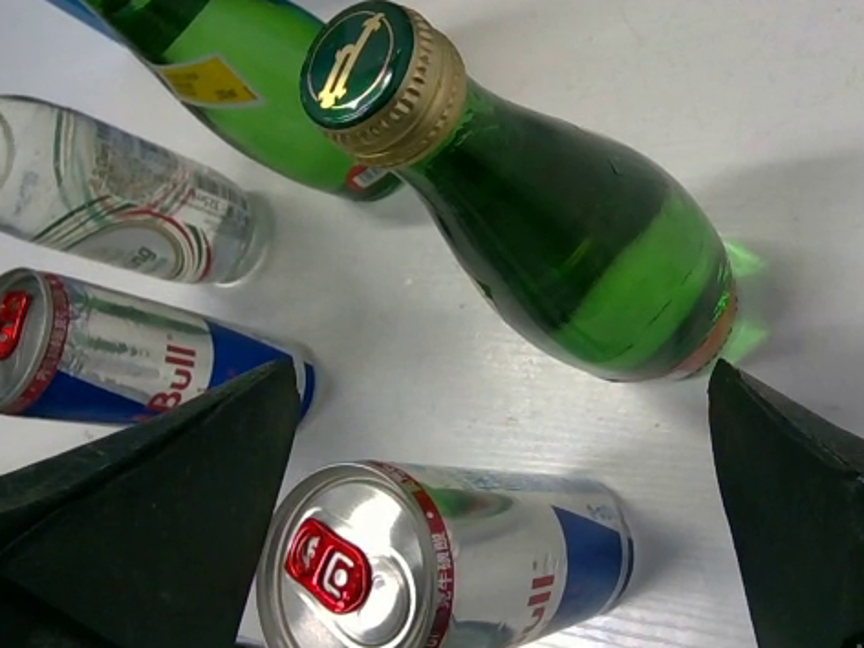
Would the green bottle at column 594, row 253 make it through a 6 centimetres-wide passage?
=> Yes
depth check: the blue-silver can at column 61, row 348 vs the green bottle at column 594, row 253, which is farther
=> The blue-silver can
